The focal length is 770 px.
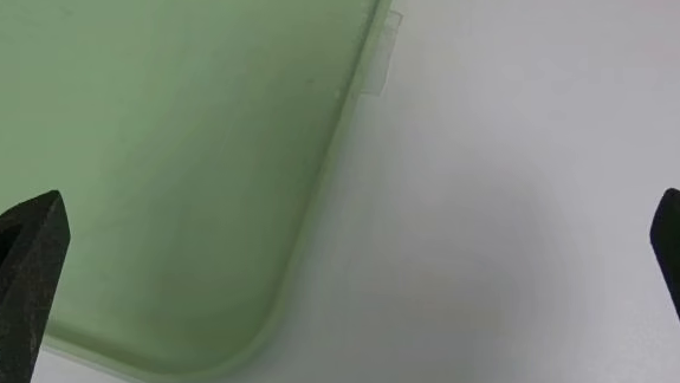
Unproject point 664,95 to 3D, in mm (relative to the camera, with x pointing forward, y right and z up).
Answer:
(249, 101, 30)

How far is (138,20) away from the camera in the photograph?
0.27 metres

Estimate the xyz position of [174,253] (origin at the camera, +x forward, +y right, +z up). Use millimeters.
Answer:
(246, -54, -20)

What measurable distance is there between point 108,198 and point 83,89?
42mm

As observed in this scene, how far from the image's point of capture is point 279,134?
0.26m

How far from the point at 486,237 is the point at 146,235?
0.11m

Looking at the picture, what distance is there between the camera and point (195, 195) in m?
0.25

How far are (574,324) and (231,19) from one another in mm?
152

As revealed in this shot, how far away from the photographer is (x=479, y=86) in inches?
10.08

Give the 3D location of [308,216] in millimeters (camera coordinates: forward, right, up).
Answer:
(246, -11, -8)

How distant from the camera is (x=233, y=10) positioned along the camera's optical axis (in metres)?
0.27

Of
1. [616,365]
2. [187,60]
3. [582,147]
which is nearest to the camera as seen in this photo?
[616,365]

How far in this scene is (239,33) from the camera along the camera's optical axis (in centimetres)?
26.8

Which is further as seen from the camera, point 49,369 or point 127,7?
point 127,7

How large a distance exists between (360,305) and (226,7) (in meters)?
0.12

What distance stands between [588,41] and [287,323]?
133 mm

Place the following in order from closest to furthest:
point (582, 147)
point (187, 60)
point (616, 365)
1. point (616, 365)
2. point (582, 147)
3. point (187, 60)

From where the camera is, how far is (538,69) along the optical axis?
0.26 meters

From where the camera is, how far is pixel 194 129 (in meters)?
0.26

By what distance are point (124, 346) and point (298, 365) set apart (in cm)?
5.6

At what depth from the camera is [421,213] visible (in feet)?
0.80

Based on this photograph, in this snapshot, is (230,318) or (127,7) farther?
(127,7)

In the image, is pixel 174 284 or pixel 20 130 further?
pixel 20 130
